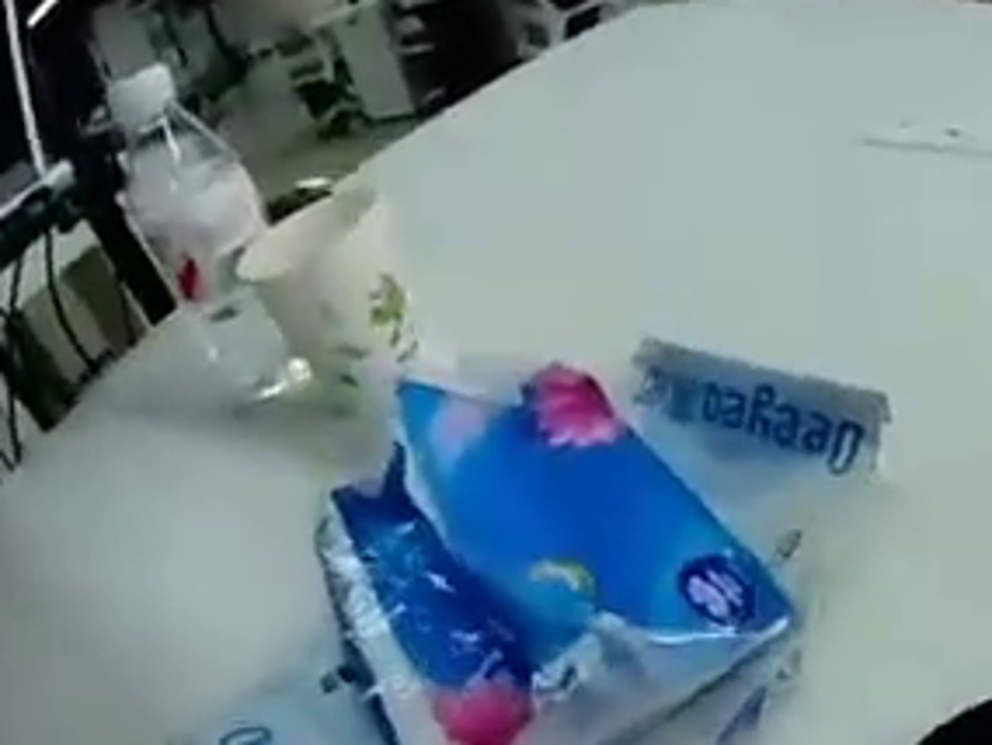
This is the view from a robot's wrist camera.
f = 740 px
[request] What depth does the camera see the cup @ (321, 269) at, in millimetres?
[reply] The z-distance from the camera to the cup @ (321, 269) is 265 millimetres.
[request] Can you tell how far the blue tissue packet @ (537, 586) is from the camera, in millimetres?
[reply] Measured from the camera, the blue tissue packet @ (537, 586) is 180 millimetres away.
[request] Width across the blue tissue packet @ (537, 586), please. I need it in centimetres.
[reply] The real width of the blue tissue packet @ (537, 586) is roughly 10.9 centimetres.
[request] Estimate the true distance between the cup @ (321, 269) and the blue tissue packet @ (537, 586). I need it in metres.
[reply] The 3D distance between the cup @ (321, 269) and the blue tissue packet @ (537, 586) comes to 0.162 metres.
